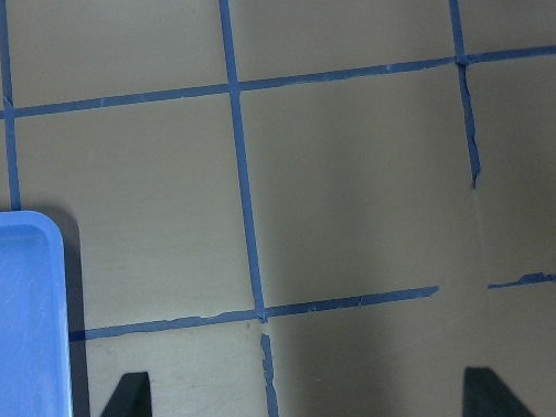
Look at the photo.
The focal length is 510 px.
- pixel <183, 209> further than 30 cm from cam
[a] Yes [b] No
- a
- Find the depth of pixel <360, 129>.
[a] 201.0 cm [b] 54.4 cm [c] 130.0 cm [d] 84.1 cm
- b
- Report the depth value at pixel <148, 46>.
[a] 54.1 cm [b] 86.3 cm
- a
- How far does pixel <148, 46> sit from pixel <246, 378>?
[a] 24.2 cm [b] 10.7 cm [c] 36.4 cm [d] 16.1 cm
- c
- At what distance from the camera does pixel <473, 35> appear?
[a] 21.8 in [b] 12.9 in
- a
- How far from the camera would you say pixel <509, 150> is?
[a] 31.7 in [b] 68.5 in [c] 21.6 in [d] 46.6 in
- c
